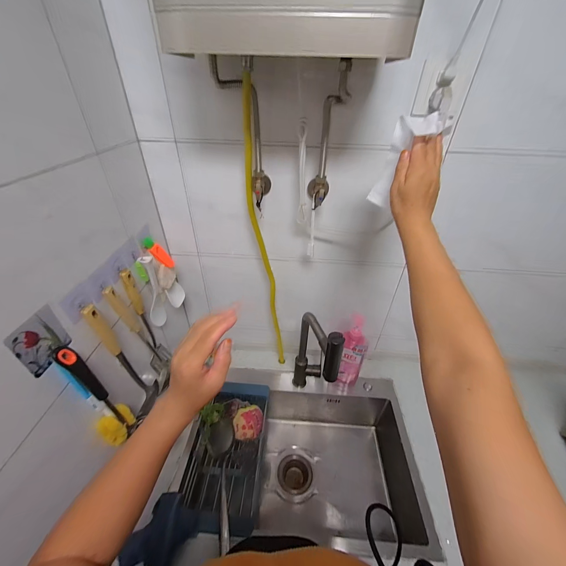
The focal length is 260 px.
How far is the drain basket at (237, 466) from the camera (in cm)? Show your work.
Opposite edges: (228, 381), (214, 534)
Physical size ≈ 45.6 cm
Size in the image = √((228 - 214)² + (534 - 381)²) = 154 px
Depth = focal length · physical size / size in the image = 260 · 45.6 / 154 = 77.0 cm
